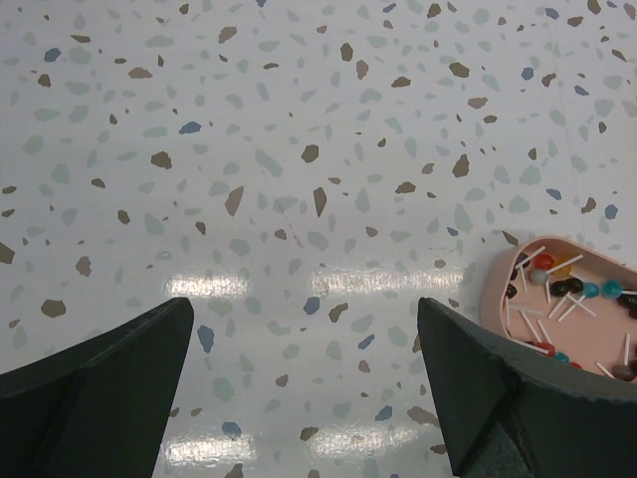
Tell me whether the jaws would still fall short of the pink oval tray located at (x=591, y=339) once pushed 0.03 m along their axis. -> Yes.
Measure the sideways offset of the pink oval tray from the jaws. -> 0.238 m to the right.
